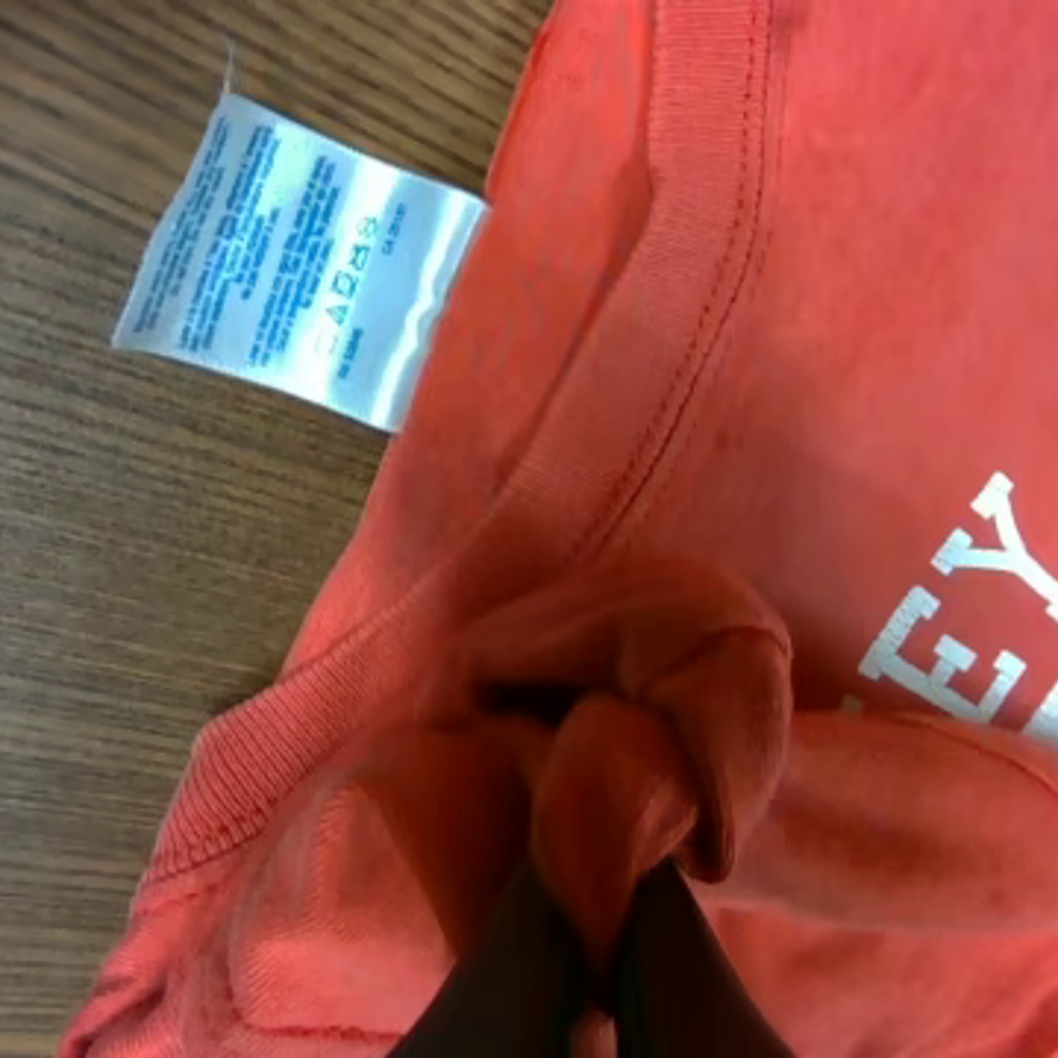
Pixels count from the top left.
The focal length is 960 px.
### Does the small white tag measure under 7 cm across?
yes

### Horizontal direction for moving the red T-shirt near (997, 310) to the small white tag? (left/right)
left

